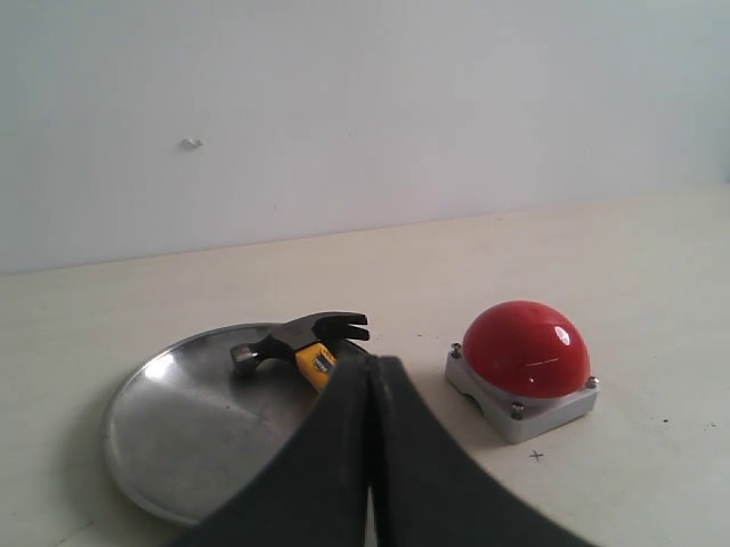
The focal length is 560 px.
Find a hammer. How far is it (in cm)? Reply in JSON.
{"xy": [294, 341], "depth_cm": 44.1}
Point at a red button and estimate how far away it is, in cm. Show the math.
Pixel: (522, 347)
Opposite edges: (463, 349), (586, 349)
Span in pixels = 586 − 463 = 123 px
Real span ≈ 8.4 cm
Depth = focal length × real span ÷ span in pixels = 560 × 8.4 ÷ 123 = 38.2 cm
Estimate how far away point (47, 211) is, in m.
0.552
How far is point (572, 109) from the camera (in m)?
0.750
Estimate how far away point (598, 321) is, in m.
0.542
